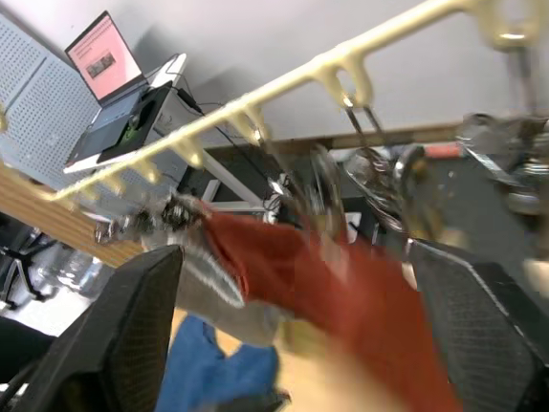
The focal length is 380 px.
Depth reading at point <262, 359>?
14.9 inches
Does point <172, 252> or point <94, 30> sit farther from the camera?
point <94, 30>
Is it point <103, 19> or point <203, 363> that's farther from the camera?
point <103, 19>
